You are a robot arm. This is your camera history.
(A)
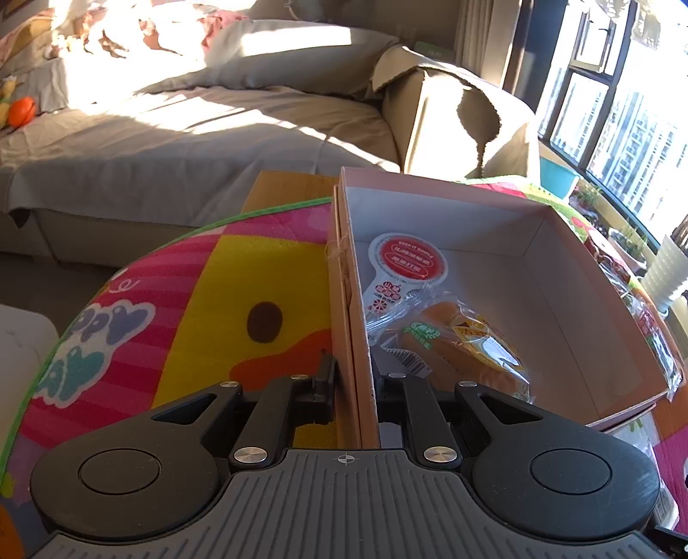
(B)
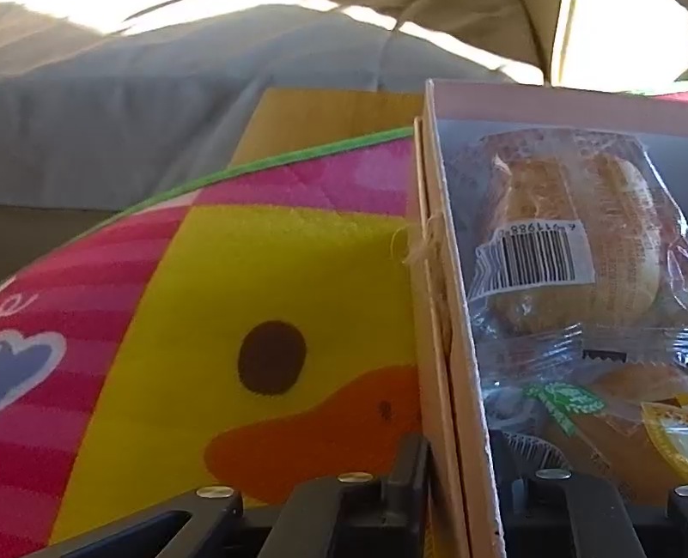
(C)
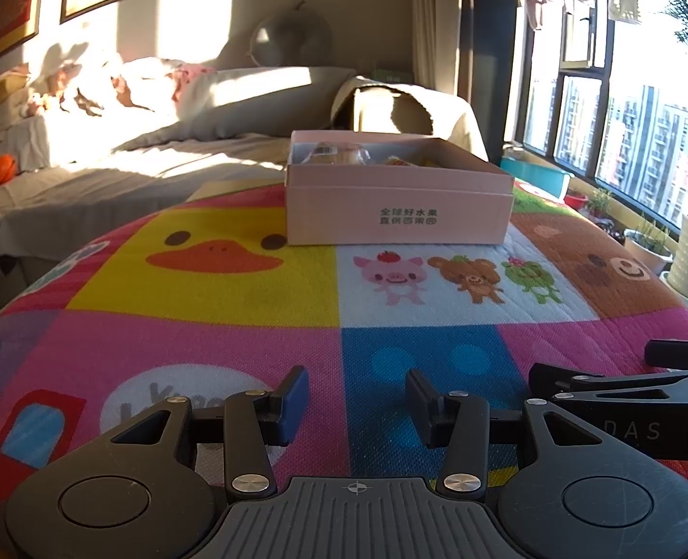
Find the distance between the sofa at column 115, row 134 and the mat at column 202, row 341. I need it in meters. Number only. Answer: 1.485
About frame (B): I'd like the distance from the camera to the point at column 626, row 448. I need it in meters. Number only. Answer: 0.127
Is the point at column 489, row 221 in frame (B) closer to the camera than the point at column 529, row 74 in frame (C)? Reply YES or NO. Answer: YES.
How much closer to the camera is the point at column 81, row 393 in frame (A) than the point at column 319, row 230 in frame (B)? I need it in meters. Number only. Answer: 0.131
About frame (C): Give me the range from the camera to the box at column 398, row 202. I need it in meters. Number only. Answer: 0.284
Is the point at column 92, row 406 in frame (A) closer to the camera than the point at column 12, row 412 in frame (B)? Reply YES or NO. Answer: YES.
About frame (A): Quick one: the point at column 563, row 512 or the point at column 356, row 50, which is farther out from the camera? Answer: point at column 356, row 50
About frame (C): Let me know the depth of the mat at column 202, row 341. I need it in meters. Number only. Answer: 0.190
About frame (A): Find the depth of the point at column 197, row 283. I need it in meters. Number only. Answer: 0.205
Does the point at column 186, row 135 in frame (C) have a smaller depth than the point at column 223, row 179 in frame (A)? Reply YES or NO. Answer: NO.
